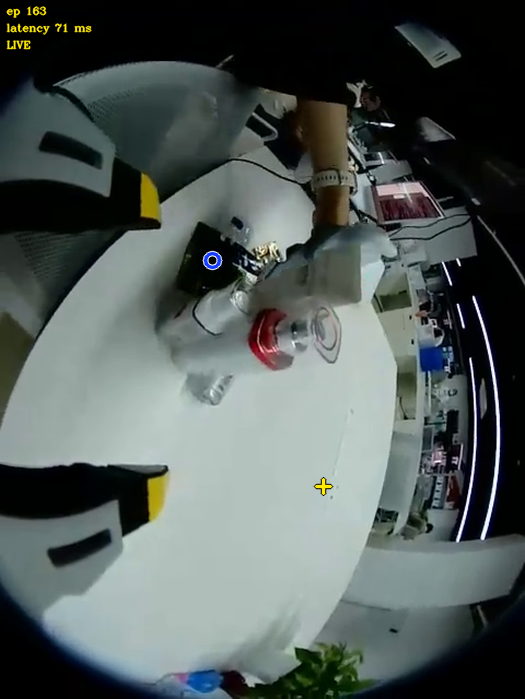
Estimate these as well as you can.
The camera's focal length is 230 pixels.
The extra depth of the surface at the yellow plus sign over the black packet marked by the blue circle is 133 millimeters.
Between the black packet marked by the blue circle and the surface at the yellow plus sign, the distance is 474 millimeters.
